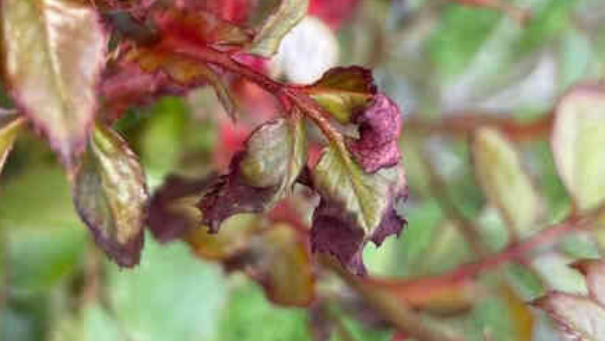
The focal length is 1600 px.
How far back from the lens is the point at 125,220, in inches? Round it.
=> 9
camera-to-point at 530,276 minus camera-to-point at 63,91, in inches? Round it.
=> 5
Give the 3D distance separating the white blurred object at 305,52 and the point at 530,276. Measure in inches. Round it.
=> 3
How far off is the white blurred object at 305,52 from whoever took this picture, in inches? Round it.
=> 12
Distance of the point at 524,252 from the lens, in inches? Round it.
=> 13
